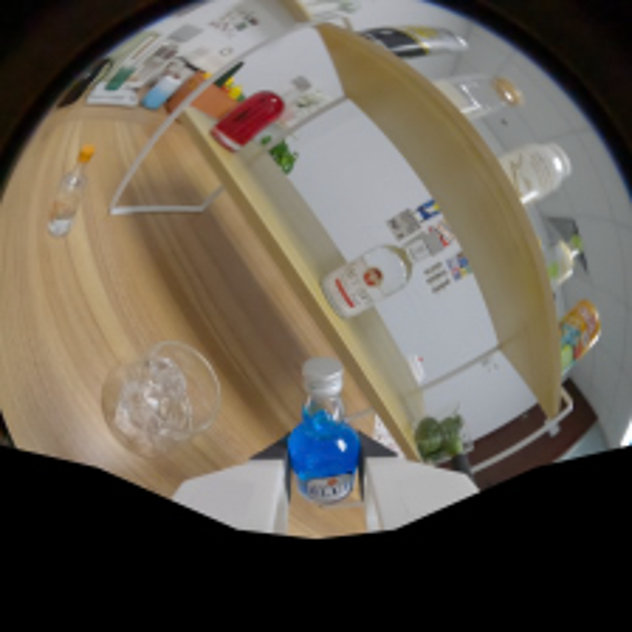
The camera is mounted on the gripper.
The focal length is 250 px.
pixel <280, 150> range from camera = 114 centimetres.
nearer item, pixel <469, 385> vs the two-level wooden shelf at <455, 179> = The two-level wooden shelf at <455, 179>.
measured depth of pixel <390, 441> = 60 centimetres.
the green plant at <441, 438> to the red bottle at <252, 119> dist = 34 centimetres.
